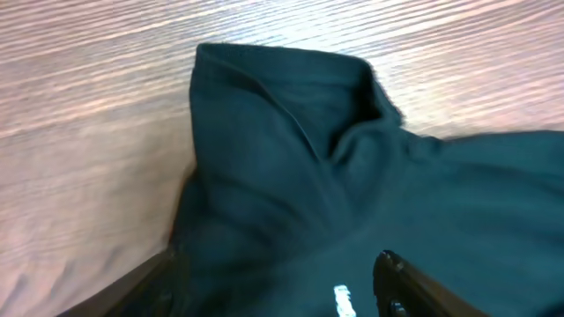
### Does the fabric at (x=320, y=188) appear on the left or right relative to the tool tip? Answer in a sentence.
From the hand's current position, the fabric at (x=320, y=188) is to the right.

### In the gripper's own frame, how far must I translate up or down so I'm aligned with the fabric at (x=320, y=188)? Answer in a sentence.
The up/down move of the end effector in its own frame that lines it up with the fabric at (x=320, y=188) is 3.6 centimeters down.

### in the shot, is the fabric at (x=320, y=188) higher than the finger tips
Yes.

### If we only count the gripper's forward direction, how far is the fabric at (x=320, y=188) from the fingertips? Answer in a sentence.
The gripper's remaining advance to be level with the fabric at (x=320, y=188) is 10.2 centimeters.

